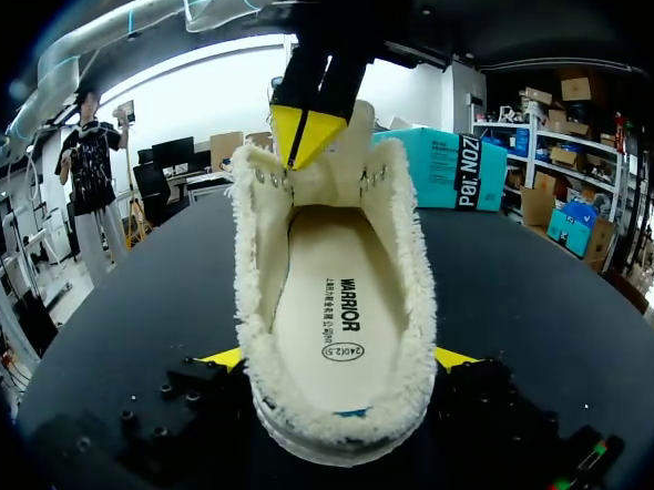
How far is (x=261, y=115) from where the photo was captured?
108.70 inches

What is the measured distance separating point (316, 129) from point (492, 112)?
143.04 inches

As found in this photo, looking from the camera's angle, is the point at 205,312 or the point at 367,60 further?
the point at 205,312

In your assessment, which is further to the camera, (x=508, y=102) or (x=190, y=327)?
(x=508, y=102)

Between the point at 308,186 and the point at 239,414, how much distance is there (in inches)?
6.08

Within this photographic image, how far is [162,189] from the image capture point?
1.931 meters

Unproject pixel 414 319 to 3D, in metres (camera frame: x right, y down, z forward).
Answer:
(0.031, 0.027, 0.077)

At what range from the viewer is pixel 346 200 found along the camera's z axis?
0.184 meters

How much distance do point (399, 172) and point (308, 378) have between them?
0.104 m

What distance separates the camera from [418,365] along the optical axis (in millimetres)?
68

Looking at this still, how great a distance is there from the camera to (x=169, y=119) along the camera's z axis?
2.547m

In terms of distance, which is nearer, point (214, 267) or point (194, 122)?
point (214, 267)

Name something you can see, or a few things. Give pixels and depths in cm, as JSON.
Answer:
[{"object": "pale insole", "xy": [337, 308], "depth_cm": 11.8}, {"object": "shoe tongue", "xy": [349, 139], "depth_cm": 15.2}]

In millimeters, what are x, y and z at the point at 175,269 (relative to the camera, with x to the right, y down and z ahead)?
(-158, 23, 205)

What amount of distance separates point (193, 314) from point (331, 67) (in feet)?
0.614

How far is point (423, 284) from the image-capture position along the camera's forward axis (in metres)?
0.084

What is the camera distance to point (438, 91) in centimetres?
258.7

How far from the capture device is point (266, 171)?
132 mm
